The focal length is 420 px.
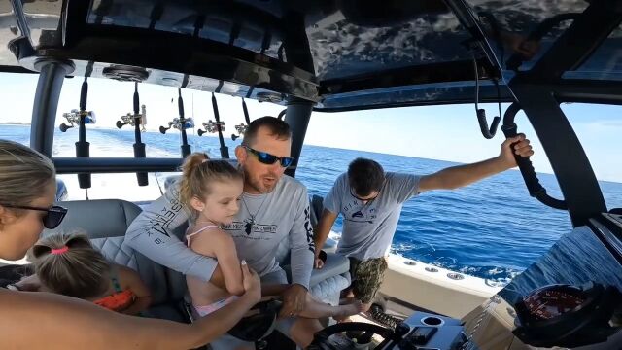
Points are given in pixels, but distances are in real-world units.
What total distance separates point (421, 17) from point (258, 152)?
950 mm

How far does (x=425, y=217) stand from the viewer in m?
10.1

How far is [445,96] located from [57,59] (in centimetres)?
216

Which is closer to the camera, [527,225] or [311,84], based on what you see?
[311,84]

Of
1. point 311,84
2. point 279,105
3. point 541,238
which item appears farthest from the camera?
point 541,238

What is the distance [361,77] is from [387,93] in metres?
0.21

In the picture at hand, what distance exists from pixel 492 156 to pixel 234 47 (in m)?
1.44

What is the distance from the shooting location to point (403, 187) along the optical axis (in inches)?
107

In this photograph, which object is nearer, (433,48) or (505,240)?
(433,48)

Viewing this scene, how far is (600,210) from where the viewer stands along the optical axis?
116 cm

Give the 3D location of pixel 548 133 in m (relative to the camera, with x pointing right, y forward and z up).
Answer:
(0.70, 1.24, 0.12)

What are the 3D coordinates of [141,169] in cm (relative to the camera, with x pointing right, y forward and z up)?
(-102, 252, 3)

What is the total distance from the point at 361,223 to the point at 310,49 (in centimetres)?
117

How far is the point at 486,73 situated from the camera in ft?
7.09

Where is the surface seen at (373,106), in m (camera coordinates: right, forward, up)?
(0.50, 3.35, 0.55)

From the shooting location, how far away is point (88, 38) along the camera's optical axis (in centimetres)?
186

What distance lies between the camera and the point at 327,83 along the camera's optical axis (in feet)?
10.0

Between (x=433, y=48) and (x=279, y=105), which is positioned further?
(x=279, y=105)

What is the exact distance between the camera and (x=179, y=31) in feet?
7.00

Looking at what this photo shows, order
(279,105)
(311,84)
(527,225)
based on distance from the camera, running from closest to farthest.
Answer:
(311,84)
(279,105)
(527,225)

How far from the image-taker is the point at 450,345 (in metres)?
1.05

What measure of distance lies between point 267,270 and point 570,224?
133 centimetres

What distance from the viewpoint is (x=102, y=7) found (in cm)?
174
